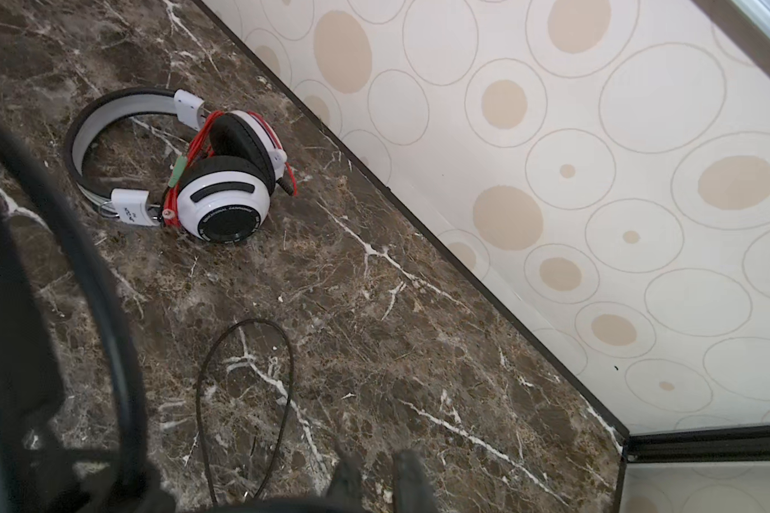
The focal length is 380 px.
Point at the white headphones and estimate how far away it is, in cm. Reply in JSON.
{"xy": [224, 180], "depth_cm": 38.4}
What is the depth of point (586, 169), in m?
0.458
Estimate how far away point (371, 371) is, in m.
0.471
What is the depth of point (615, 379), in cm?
60.6
